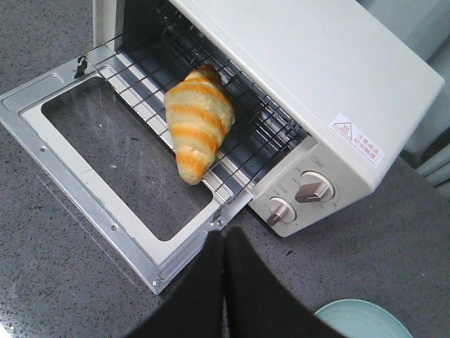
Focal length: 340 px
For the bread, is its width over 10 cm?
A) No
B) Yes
A) No

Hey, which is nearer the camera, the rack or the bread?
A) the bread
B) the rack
A) the bread

